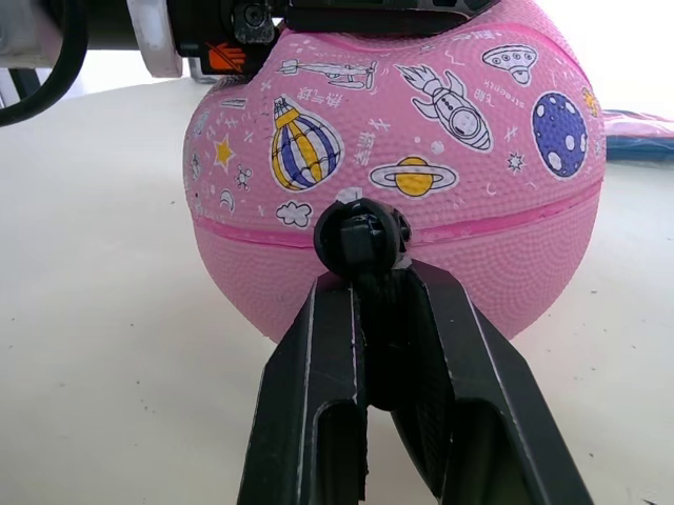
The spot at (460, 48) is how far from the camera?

~0.11 m

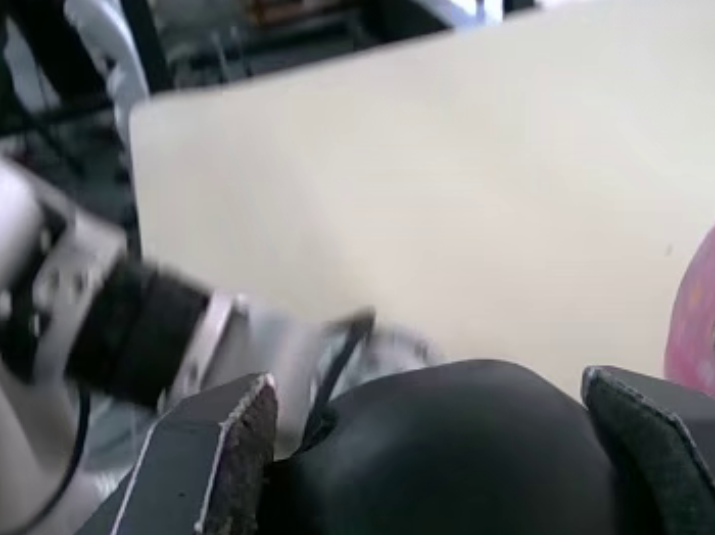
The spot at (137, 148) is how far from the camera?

~0.77 m

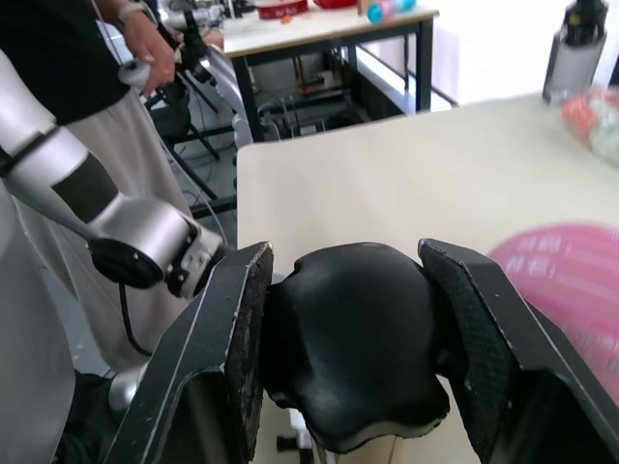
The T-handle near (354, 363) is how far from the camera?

~0.07 m

